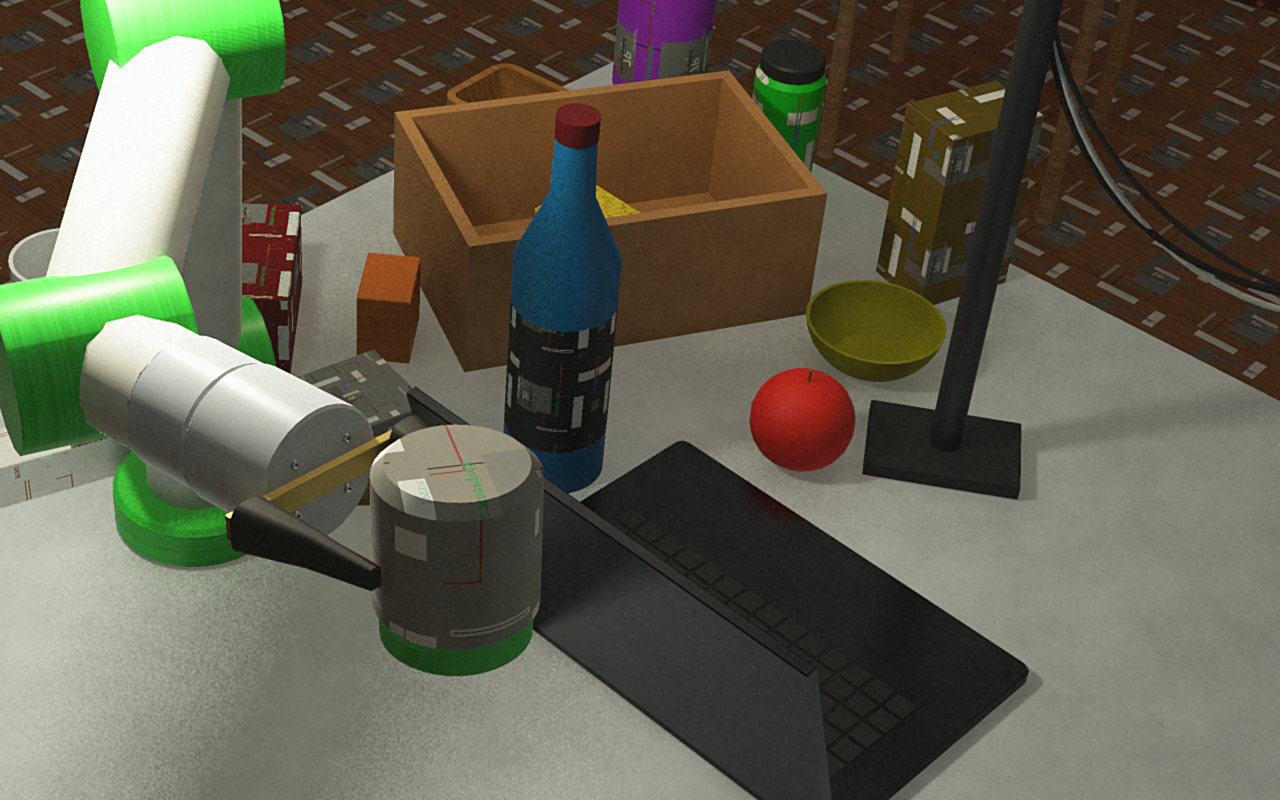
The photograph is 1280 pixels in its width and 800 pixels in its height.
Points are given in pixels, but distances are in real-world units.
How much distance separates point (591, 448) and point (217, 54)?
46.0cm

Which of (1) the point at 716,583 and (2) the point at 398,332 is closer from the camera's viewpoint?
(1) the point at 716,583

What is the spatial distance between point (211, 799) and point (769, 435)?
1.624 ft

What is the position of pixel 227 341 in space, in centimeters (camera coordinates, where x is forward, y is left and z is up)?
(137.0, 26.9, 3.8)

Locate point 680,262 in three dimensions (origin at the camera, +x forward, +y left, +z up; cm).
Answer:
(166.4, -3.2, 10.9)

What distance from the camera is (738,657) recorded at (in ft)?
3.923

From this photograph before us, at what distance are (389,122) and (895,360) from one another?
1.930 meters

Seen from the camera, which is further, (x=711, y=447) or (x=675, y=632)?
(x=711, y=447)

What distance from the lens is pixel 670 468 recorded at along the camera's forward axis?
1562mm

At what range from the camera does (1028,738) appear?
1.394 metres

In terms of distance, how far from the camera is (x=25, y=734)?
1.325 m

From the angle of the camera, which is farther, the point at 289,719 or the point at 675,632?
the point at 289,719

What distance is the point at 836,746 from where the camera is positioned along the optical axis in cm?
135.7

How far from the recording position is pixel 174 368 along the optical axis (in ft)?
3.410

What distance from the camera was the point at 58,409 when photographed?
107.0 centimetres

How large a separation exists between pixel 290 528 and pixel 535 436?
22.08 inches

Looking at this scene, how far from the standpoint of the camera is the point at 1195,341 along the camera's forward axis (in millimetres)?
3181

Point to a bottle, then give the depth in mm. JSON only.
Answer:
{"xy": [564, 314], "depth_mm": 1444}

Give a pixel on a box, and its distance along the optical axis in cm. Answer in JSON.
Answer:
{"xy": [944, 190], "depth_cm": 169.5}
